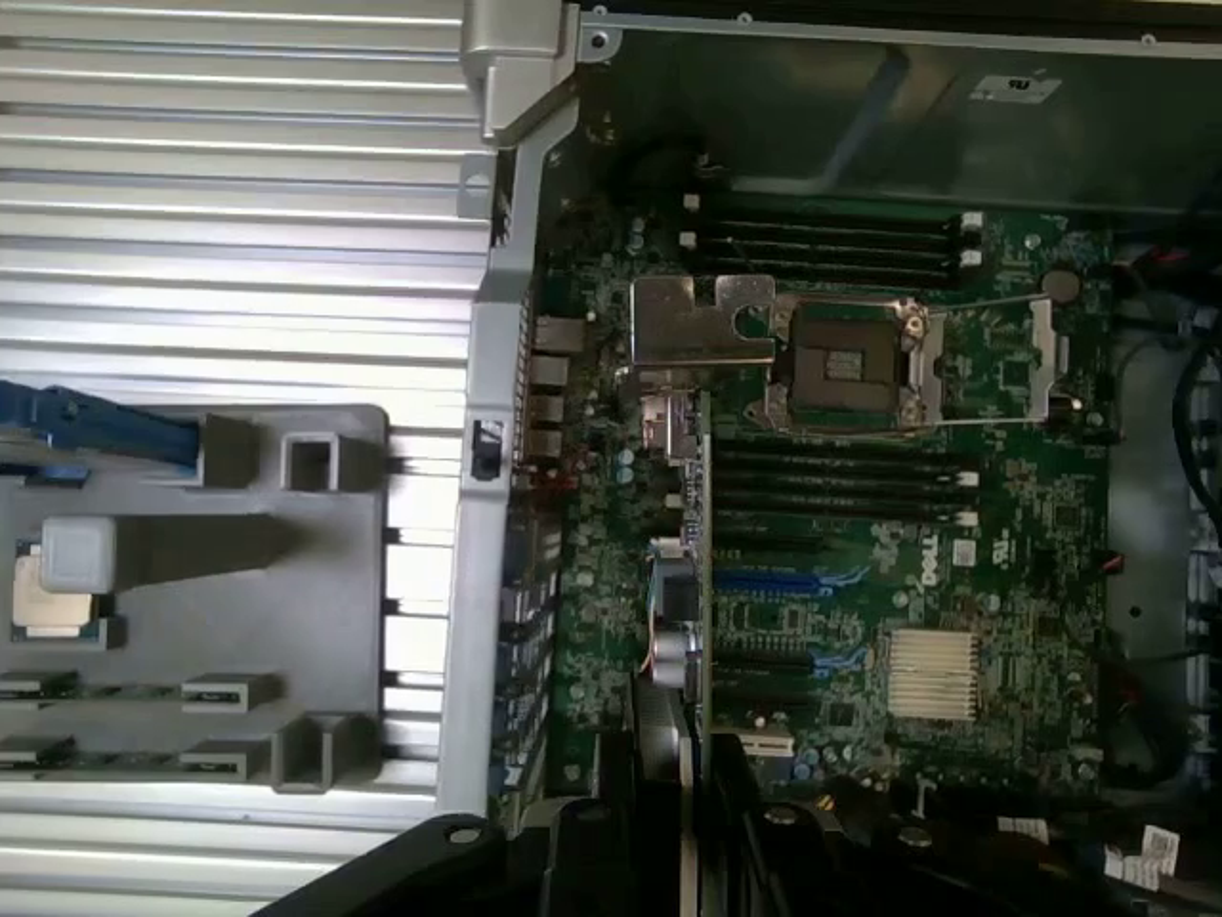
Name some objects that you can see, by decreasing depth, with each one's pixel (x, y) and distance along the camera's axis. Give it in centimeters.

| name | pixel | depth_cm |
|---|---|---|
| grey plastic tray | [310, 621] | 41.0 |
| blue plastic part | [62, 476] | 40.5 |
| metal cpu socket | [839, 363] | 39.9 |
| black cable | [1169, 331] | 39.9 |
| blue plastic part | [814, 585] | 39.1 |
| green motherboard | [930, 600] | 39.0 |
| blue plastic part | [823, 665] | 38.7 |
| silver heatsink | [932, 673] | 38.7 |
| black cable | [1159, 725] | 38.5 |
| black cable | [1207, 348] | 35.2 |
| blue plastic part | [60, 419] | 28.6 |

